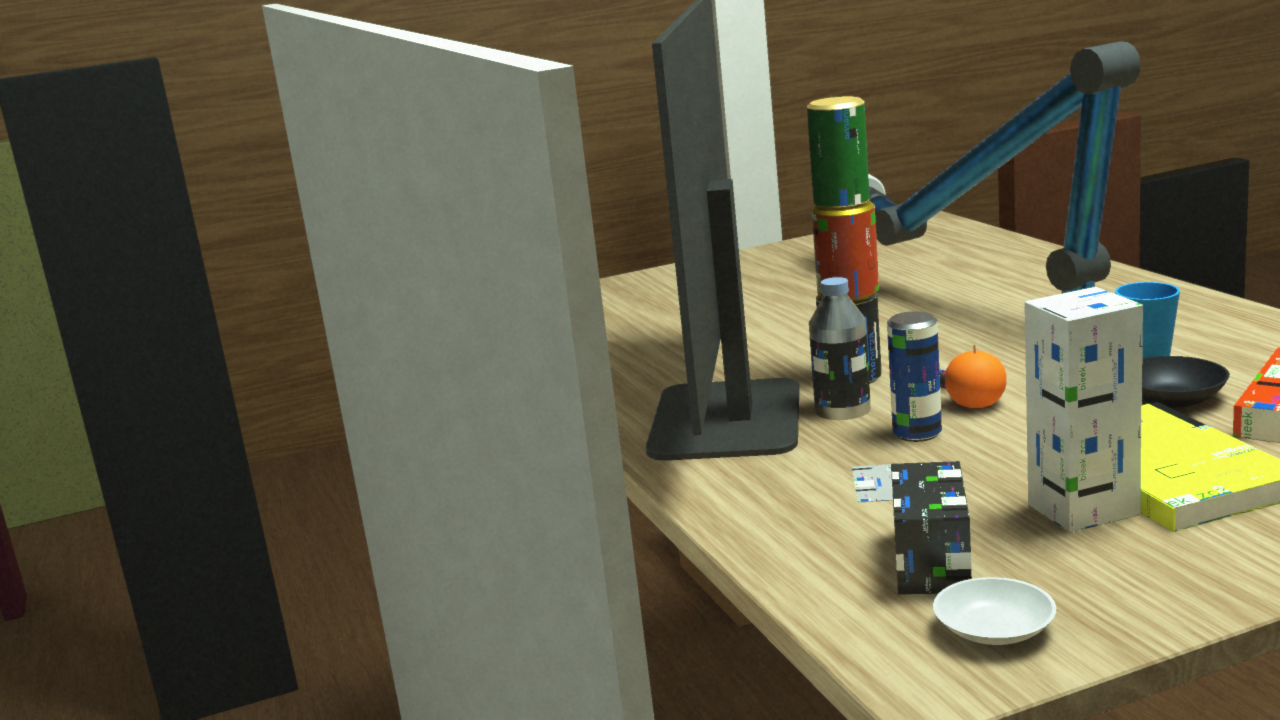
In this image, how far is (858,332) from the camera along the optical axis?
4.915ft

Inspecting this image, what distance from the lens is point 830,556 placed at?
1.219 meters

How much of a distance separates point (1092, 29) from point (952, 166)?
316.3cm

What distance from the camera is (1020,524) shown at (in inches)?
48.72

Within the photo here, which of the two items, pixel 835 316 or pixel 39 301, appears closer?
pixel 835 316

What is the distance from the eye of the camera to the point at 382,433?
1687 millimetres

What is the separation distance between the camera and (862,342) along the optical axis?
150.6 cm

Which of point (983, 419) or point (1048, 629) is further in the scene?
point (983, 419)

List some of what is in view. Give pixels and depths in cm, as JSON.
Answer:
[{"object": "can", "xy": [914, 376], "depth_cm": 141.5}, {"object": "card", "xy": [873, 483], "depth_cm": 135.4}]

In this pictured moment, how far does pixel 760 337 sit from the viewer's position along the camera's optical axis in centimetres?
184.1

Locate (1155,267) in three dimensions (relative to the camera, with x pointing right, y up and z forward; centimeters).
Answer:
(125.9, 22.6, 325.4)

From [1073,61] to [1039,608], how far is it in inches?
29.78

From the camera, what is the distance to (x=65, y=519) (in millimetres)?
3896

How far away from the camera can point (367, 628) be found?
3.083 meters

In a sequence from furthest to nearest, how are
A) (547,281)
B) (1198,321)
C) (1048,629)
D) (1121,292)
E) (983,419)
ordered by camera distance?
(1198,321)
(1121,292)
(983,419)
(1048,629)
(547,281)

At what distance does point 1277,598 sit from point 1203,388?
0.453 meters

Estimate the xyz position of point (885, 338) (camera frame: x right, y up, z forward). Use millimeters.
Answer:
(328, 29, 1778)

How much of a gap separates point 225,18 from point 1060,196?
2.435 m
